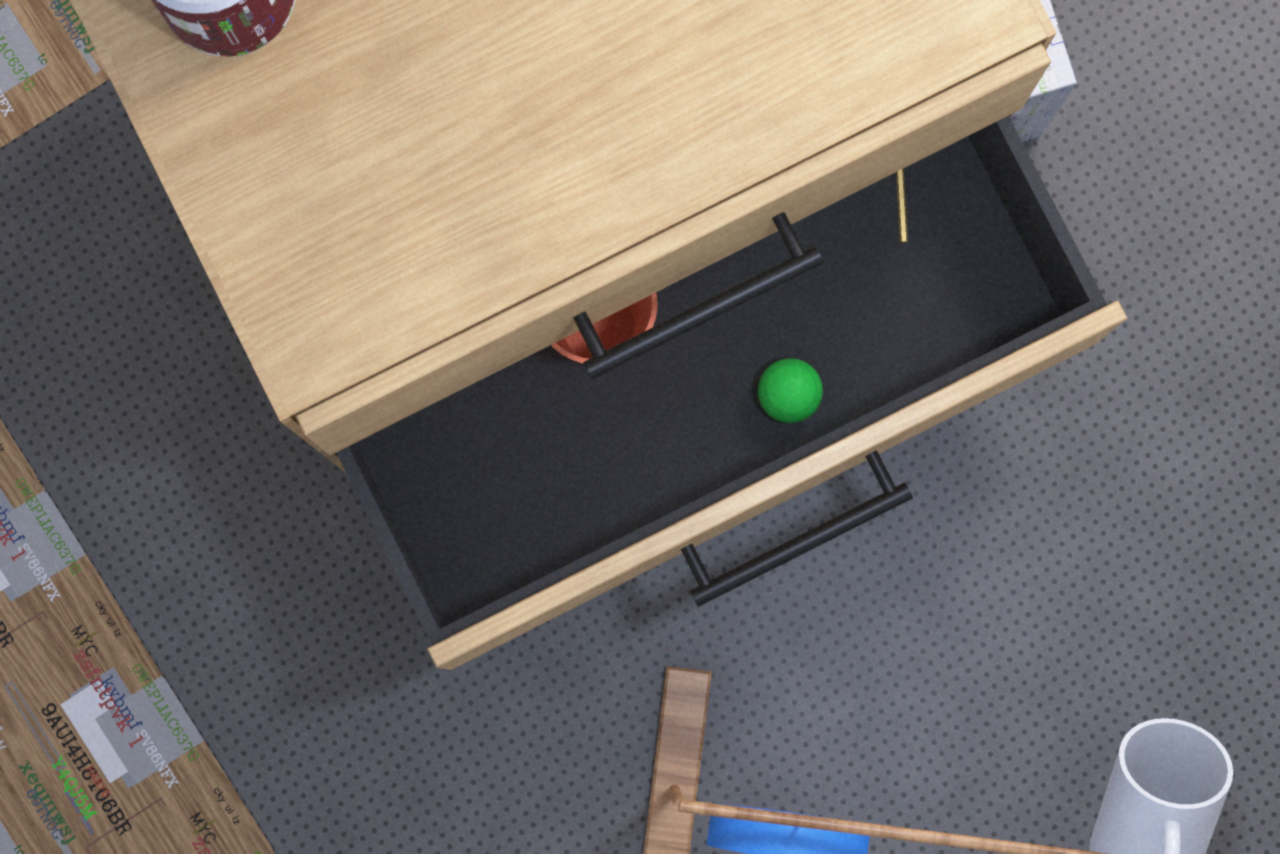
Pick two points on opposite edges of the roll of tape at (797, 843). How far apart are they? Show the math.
Physical span: about 9.2 cm
Opposite edges: (708, 832), (867, 852)
Span in the image = sqrt((867 - 708)^2 + (852 - 832)^2) = 160 px
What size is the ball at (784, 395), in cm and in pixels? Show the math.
Physical span: about 3.9 cm
Opposite edges: (767, 413), (812, 368)
Span in the image = sqrt((812 - 767)^2 + (413 - 368)^2) = 64 px
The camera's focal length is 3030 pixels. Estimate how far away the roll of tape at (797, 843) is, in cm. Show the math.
Distance = focal length * physical span / span in the image = 3030 * 9.2 / 160 = 174.2 cm
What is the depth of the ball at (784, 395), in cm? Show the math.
Distance = focal length * physical span / span in the image = 3030 * 3.9 / 64 = 184.6 cm
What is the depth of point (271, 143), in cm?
161.8
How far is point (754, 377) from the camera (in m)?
1.89
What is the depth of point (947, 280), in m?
1.89
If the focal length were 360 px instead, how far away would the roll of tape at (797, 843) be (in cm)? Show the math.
Distance = focal length * physical span / span in the image = 360 * 9.2 / 160 = 20.7 cm
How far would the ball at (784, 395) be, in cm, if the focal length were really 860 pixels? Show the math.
Distance = focal length * physical span / span in the image = 860 * 3.9 / 64 = 52.4 cm
